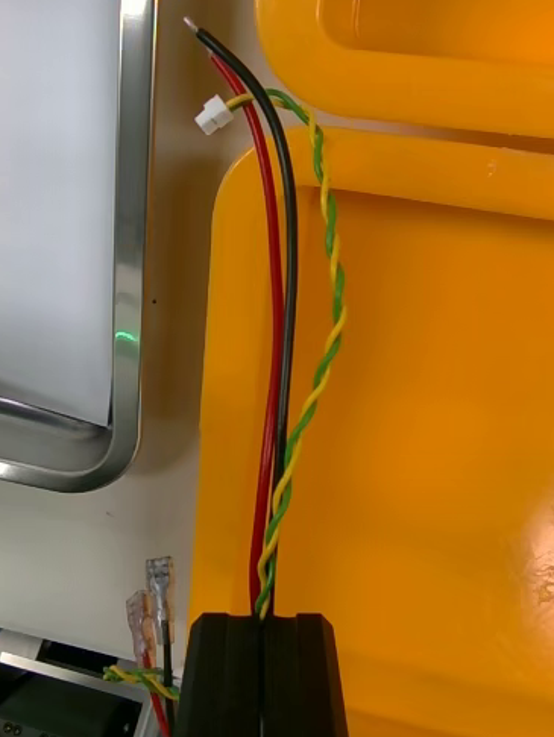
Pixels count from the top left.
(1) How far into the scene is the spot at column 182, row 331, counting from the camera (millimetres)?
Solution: 251
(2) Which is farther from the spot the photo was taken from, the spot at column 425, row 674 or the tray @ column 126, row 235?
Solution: spot at column 425, row 674
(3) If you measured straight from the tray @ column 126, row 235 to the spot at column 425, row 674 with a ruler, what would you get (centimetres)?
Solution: 25.0
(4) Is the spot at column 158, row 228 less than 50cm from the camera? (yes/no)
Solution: Yes
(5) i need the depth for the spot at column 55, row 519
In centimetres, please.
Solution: 30.7
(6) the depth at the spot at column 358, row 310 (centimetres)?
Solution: 23.1
